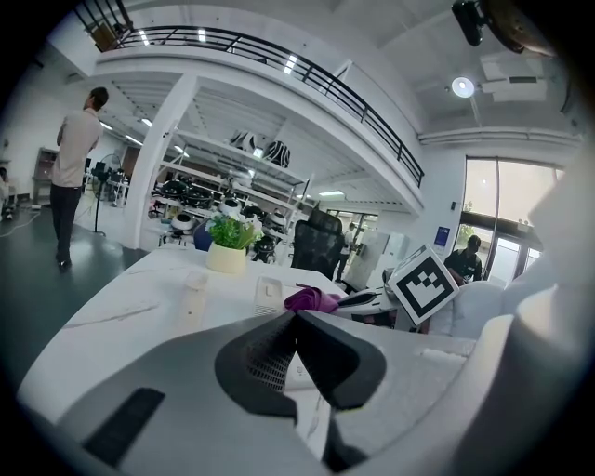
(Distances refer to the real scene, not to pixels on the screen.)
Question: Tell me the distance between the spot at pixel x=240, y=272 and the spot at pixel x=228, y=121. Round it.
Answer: I'd say 11 feet.

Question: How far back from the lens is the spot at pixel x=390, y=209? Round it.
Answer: Roughly 12 feet from the viewpoint.

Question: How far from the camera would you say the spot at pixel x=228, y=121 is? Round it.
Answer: I'd say 7 feet.

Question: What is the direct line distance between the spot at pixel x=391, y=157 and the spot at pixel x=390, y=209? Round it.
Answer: Roughly 7 feet.

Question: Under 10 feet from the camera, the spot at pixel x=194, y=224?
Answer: yes

